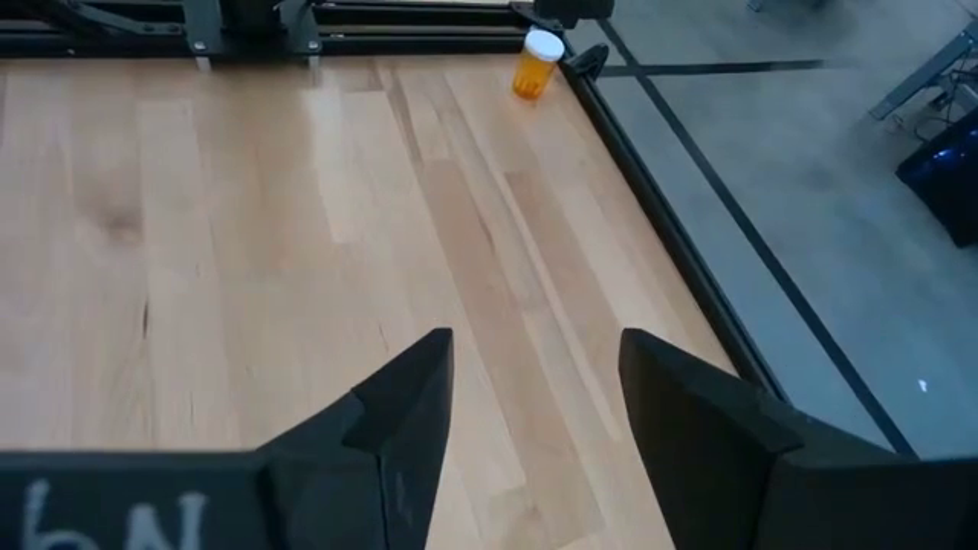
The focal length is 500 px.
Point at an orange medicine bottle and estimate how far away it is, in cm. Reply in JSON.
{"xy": [541, 54], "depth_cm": 55.1}
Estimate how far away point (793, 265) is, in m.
1.825
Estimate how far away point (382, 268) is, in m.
0.438
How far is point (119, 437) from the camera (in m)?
0.324
